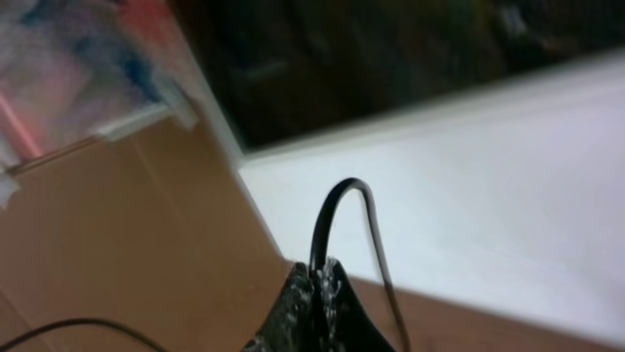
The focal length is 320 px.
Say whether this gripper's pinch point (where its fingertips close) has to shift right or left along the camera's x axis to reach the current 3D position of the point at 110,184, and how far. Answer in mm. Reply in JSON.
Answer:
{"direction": "left", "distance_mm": 504}

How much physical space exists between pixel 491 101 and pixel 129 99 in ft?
2.744

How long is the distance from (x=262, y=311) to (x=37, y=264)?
538mm

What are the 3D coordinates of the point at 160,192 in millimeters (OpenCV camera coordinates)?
(-410, 48, 869)

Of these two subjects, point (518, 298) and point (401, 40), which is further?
point (401, 40)

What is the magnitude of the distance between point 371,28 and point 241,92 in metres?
0.470

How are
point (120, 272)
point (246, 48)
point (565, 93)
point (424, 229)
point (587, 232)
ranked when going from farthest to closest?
point (246, 48)
point (120, 272)
point (424, 229)
point (587, 232)
point (565, 93)

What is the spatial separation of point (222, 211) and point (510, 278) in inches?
29.77

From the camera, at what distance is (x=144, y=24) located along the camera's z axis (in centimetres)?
84.2

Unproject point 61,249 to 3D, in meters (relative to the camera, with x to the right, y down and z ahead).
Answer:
(-0.577, 0.174, 0.729)

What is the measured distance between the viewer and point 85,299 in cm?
74.7

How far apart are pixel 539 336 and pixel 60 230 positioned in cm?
97.5

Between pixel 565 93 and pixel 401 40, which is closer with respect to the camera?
pixel 565 93

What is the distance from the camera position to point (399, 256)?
654 mm

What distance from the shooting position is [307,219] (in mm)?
852

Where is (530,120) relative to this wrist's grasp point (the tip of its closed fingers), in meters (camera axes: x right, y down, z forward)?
(0.265, -0.099, 0.282)

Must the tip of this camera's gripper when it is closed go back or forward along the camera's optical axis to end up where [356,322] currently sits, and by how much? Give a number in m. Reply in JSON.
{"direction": "back", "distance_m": 0.033}

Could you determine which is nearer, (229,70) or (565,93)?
(565,93)

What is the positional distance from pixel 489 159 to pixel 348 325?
443 millimetres

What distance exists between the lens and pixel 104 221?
0.784 metres

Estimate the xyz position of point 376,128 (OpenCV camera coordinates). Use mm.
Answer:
(117, -81, 557)

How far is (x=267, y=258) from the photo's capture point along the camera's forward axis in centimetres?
105.4

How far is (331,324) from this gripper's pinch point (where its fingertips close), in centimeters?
3.5

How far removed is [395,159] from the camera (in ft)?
1.771

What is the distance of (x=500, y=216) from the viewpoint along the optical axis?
0.457 metres

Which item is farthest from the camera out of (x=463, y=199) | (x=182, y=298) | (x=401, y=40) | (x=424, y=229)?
(x=182, y=298)

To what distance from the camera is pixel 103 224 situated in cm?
78.1
